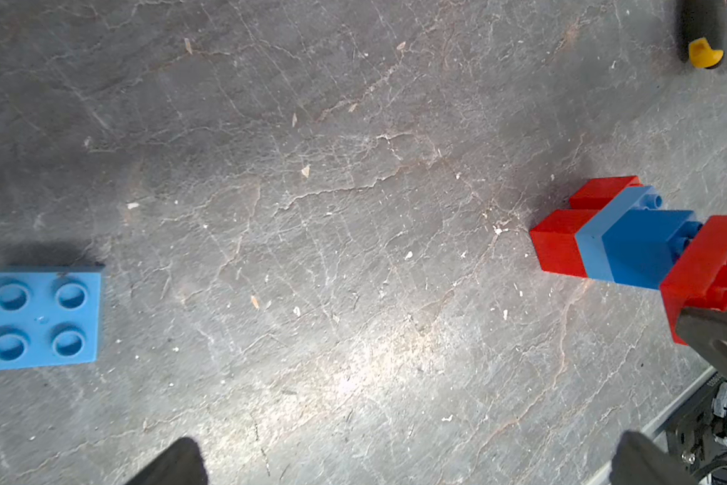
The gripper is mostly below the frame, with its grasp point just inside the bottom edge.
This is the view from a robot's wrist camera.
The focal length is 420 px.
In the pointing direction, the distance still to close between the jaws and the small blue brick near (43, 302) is 6 cm.
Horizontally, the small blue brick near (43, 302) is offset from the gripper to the left.
